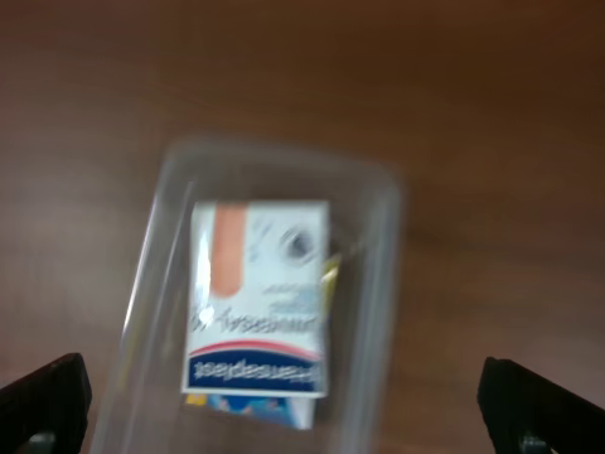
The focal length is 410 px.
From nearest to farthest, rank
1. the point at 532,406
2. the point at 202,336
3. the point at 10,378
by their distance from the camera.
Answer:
the point at 532,406, the point at 202,336, the point at 10,378

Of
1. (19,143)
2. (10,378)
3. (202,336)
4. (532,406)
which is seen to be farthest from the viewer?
(19,143)

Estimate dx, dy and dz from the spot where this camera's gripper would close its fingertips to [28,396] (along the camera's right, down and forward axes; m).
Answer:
(-0.047, -0.004, -0.024)

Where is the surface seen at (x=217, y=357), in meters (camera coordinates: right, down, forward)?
(-0.049, 0.076, 0.236)

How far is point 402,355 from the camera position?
30.9cm

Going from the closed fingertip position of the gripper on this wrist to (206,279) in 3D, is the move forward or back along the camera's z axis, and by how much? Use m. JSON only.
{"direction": "forward", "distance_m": 0.153}

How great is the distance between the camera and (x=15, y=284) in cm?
32.5

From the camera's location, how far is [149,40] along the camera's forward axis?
1.233ft

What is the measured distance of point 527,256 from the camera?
32.6 centimetres

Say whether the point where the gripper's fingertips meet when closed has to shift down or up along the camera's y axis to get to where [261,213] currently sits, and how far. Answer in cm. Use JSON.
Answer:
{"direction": "up", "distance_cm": 4.3}

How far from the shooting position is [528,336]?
31.2 cm

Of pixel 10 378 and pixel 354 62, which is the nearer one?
pixel 10 378

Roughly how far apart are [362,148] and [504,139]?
0.400ft

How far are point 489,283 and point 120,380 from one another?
0.965 ft

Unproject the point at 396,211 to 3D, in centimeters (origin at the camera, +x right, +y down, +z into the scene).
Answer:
(7.7, -1.3, 33.6)

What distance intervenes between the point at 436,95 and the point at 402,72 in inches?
1.44

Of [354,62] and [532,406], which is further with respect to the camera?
[354,62]

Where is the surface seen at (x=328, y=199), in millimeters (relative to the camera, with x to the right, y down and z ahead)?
(21, -22, 339)

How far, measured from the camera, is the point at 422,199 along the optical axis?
1.110 feet

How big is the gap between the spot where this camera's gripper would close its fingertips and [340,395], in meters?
0.229

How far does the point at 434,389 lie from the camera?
303 mm

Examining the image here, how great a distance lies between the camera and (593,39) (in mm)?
371

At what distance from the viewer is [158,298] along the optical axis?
0.321 meters

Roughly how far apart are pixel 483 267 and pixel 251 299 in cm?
19.1

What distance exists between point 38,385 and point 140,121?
0.322 meters

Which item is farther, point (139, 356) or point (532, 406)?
point (139, 356)

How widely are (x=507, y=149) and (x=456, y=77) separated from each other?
78mm
